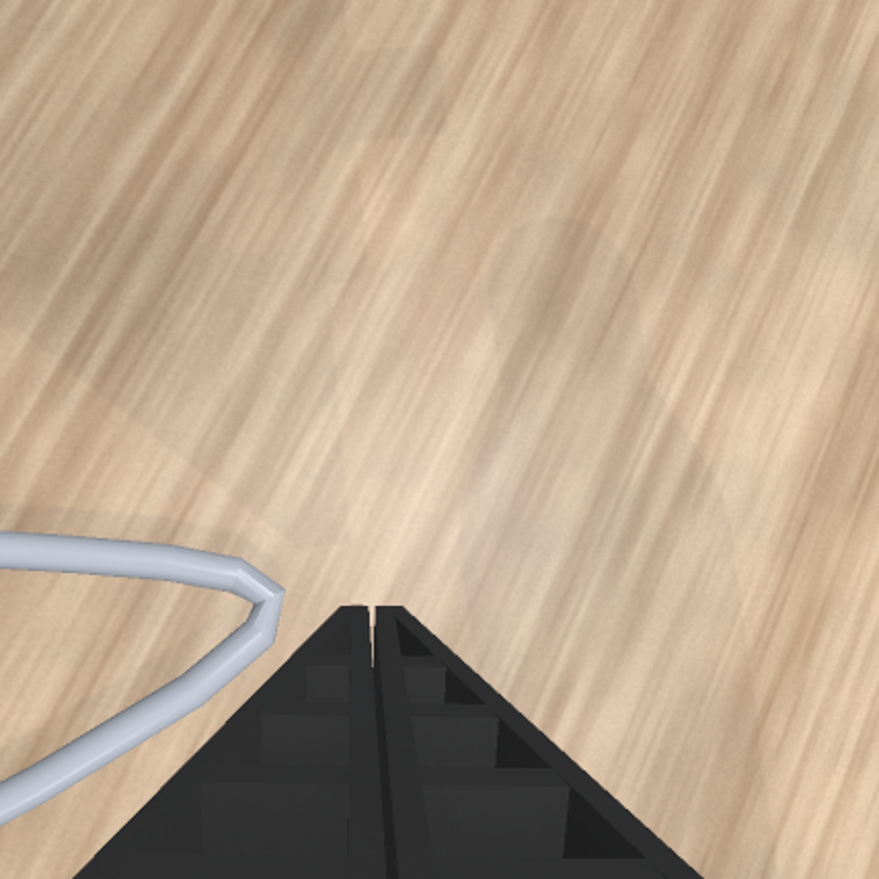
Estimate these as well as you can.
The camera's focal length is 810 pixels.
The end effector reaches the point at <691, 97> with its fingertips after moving 74mm right, 98mm up and 79mm forward.
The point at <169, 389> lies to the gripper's left.
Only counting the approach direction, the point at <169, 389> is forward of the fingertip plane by 33mm.
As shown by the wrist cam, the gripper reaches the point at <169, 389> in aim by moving up.
